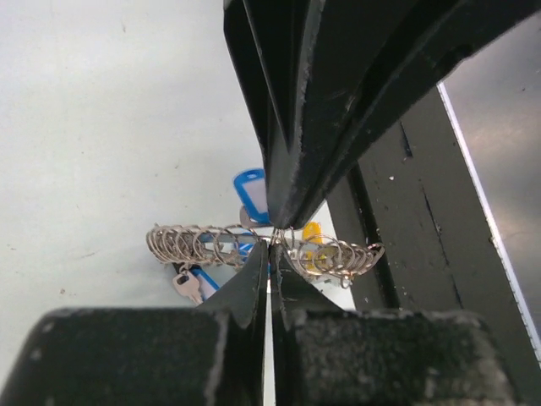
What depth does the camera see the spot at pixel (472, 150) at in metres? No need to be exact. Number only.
0.36
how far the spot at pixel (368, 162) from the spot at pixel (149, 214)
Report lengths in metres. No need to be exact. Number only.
0.22
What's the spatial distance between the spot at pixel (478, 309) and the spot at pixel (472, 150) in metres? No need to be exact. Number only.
0.17
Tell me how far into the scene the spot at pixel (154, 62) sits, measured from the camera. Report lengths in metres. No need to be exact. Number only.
0.34
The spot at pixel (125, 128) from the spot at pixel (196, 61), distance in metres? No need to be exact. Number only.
0.10
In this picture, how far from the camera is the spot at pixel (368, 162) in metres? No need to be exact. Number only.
0.34
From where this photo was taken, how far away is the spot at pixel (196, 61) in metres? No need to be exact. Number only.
0.34
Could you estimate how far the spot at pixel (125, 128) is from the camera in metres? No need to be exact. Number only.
0.32
